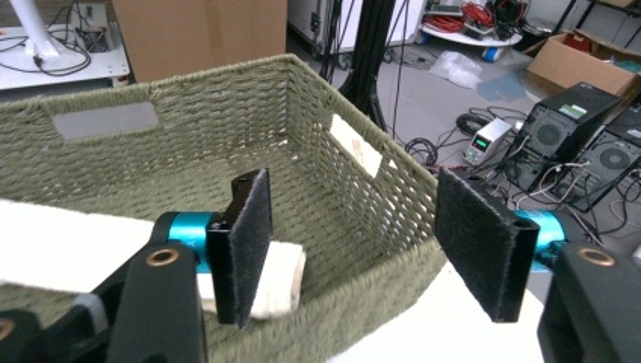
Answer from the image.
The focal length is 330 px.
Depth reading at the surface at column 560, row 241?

7.0 cm

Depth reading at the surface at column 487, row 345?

27.4 cm

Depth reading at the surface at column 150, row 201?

33.6 cm

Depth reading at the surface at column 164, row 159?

35.5 cm

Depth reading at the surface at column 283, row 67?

35.6 cm

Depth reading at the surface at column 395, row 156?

25.6 cm

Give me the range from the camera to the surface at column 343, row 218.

34.3 cm

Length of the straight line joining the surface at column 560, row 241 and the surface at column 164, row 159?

36.2 cm

